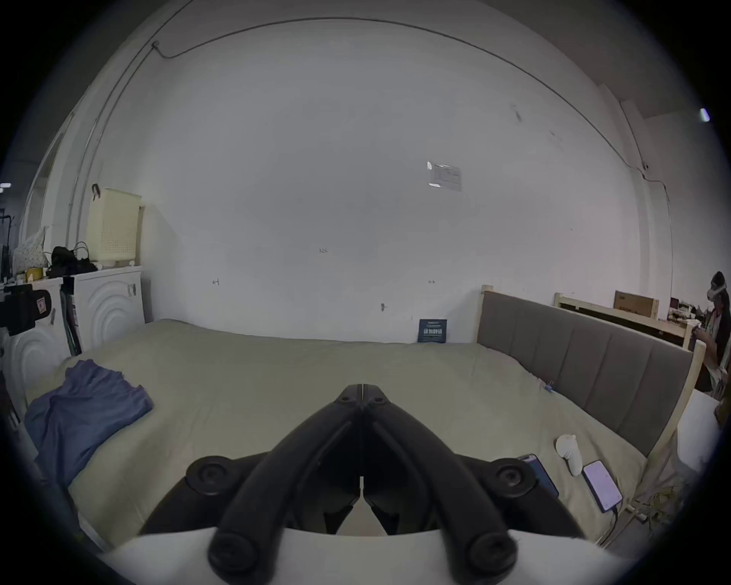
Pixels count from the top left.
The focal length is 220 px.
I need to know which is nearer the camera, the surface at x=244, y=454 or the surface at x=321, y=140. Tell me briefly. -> Pretty sure it's the surface at x=244, y=454.
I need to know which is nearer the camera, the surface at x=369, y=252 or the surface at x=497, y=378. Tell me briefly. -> Pretty sure it's the surface at x=497, y=378.
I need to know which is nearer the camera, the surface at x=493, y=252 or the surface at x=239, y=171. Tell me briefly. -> Pretty sure it's the surface at x=239, y=171.
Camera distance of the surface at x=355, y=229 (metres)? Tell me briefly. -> Roughly 1.104 meters from the viewpoint.
